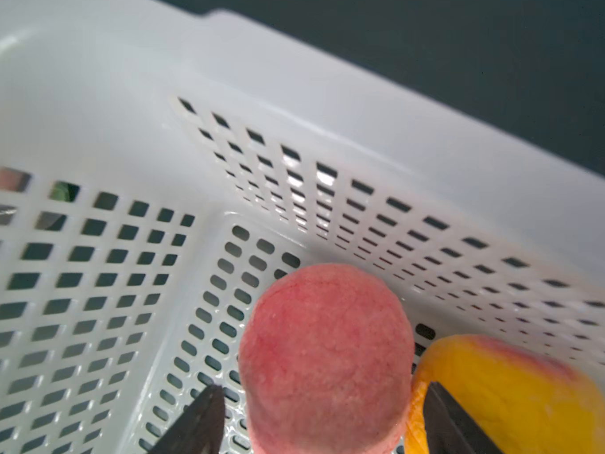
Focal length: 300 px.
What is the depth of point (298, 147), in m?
0.073
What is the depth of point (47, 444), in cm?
13.4
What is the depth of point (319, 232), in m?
0.133
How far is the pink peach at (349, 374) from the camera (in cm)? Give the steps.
Physical span ≈ 5.5 cm
Opposite edges: (243, 390), (412, 365)
Span in pixels = √((412 − 243)² + (390 − 365)²) = 171 px
Depth = focal length × physical span ÷ span in pixels = 300 × 5.5 ÷ 171 = 9.6 cm
